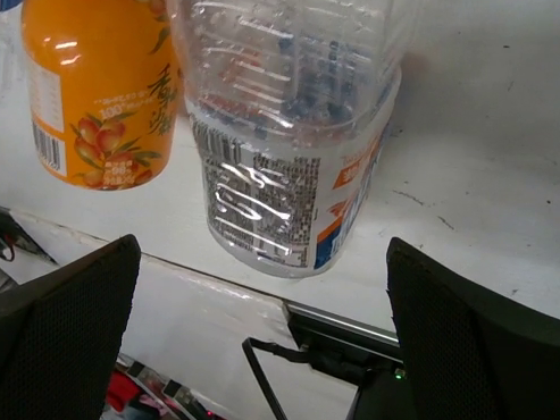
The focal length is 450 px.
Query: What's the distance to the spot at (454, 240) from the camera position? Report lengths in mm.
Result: about 222 millimetres
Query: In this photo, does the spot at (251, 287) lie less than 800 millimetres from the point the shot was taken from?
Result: yes
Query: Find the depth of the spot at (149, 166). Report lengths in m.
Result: about 0.208 metres
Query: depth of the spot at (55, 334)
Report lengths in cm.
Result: about 9.5 centimetres
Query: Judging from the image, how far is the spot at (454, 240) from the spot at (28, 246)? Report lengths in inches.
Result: about 24.6 inches
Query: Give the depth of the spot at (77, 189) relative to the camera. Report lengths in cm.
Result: about 41.3 centimetres
